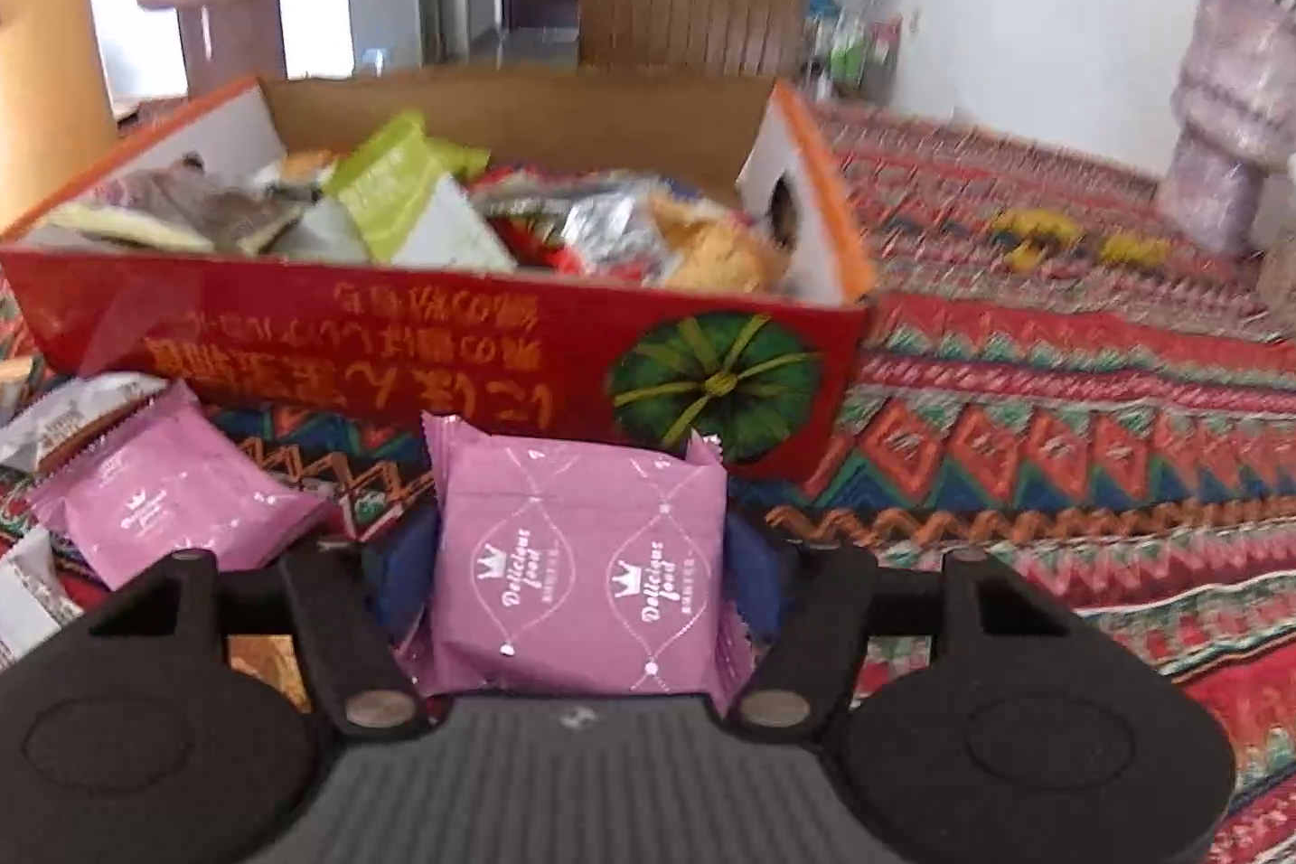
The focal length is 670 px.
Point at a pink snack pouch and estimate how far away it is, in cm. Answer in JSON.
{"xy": [580, 568], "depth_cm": 11.4}
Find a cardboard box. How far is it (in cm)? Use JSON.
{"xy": [525, 351], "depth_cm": 18.4}
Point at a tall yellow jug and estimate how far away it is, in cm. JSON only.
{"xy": [28, 123], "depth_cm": 31.7}
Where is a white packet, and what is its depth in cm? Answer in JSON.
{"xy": [28, 587], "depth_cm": 12.6}
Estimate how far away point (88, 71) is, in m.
0.352
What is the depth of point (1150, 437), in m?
0.215
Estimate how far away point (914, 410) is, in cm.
23.5
